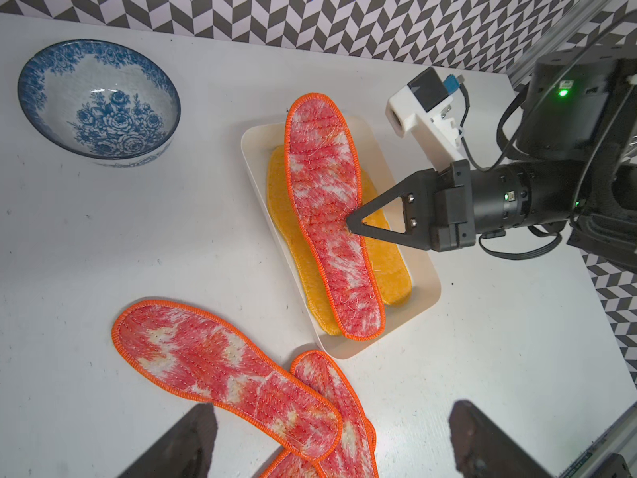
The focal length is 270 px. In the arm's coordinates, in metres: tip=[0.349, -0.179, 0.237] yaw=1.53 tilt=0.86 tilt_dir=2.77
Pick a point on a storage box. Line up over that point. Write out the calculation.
Storage box: pixel (254, 174)
Going straight down, the gripper lands at: (243, 366)
Error right in the picture ≈ -0.005 m (as if seen from straight overhead; perspective puts the point's pixel right of the landing spot)
Error up in the picture ≈ 0.220 m
Picture right, in the arm's axes = (cos(yaw), sin(yaw)) = (cos(1.53), sin(1.53)) = (0.041, 0.999)
Picture up, in the arm's axes = (-sin(yaw), cos(yaw)) = (-0.999, 0.041)
Move = error right × picture right + error up × picture up = -0.005 × (0.041, 0.999) + 0.220 × (-0.999, 0.041) = (-0.220, 0.004) m
New position = tip + move = (0.349, -0.179) + (-0.220, 0.004) = (0.129, -0.175) m
Length of the move = √((-0.220)² + 0.004²) = 0.220 m
Lined up before moving (within 0.02 m)? 0.220 ≥ 0.02, so no
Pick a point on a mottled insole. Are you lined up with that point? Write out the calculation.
Mottled insole: pixel (328, 216)
Going straight down, the gripper lands at: (243, 366)
Error right in the picture ≈ 0.068 m
Error up in the picture ≈ 0.143 m
Picture right, in the arm's axes = (cos(yaw), sin(yaw)) = (cos(1.53), sin(1.53)) = (0.041, 0.999)
Picture up, in the arm's axes = (-sin(yaw), cos(yaw)) = (-0.999, 0.041)
Move = error right × picture right + error up × picture up = 0.068 × (0.041, 0.999) + 0.143 × (-0.999, 0.041) = (-0.140, 0.074) m
New position = tip + move = (0.349, -0.179) + (-0.140, 0.074) = (0.209, -0.105) m
Length of the move = √((-0.140)² + 0.074²) = 0.158 m
Lined up (within 0.02 m)? 0.158 ≥ 0.02, so no
